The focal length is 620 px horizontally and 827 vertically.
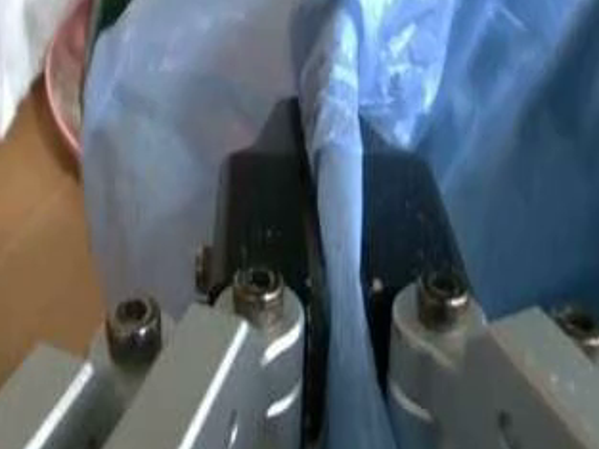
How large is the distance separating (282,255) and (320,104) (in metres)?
0.021

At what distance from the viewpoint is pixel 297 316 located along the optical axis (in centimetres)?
9.3

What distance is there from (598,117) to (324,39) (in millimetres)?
136

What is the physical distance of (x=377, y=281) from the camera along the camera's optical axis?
0.311 feet

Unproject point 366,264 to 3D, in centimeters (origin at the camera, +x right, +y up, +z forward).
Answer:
(1.0, -0.4, 9.7)

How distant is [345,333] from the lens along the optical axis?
3.79 inches

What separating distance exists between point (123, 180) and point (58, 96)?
389mm

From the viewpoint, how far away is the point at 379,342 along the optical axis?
0.097 meters

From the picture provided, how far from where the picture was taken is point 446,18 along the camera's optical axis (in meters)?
0.158

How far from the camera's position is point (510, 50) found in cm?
19.2

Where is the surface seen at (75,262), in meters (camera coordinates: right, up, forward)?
(-0.172, -0.022, 0.474)

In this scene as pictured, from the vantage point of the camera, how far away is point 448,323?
0.288ft

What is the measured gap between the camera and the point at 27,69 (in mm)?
509

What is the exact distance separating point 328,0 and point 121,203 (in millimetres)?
71

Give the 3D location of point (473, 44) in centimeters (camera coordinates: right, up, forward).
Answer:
(5.2, 4.1, 18.7)

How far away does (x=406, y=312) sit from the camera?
0.294 ft
